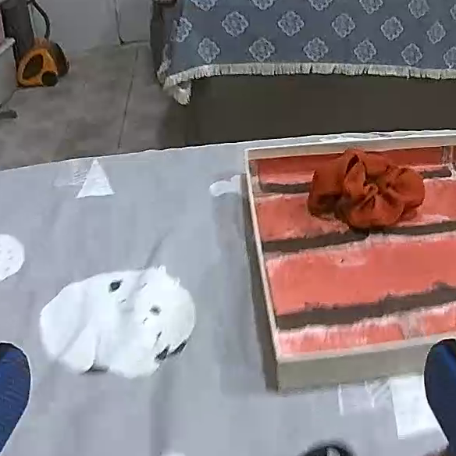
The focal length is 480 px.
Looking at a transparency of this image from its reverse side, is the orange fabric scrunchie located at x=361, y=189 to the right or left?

Left.

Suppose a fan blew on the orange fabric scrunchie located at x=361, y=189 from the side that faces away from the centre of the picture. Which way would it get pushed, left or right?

Left.

